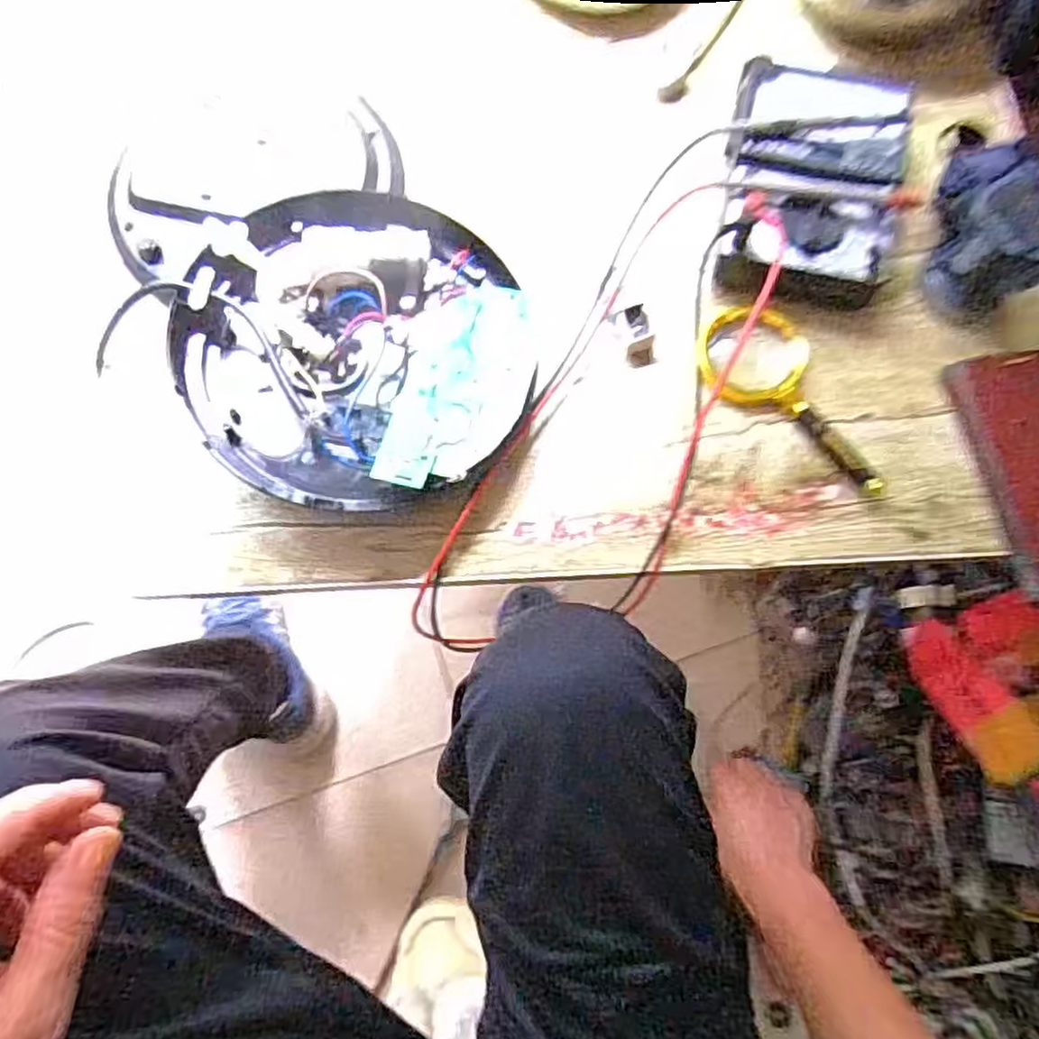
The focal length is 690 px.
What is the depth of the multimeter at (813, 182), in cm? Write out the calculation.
Opposite edges: (830, 70), (794, 300)
Actual size ≈ 15.9 cm
Size in the image = √((830 − 794)² + (300 − 70)²) = 233 px
Depth = focal length × actual size ÷ size in the image = 690 × 15.9 ÷ 233 = 47.1 cm
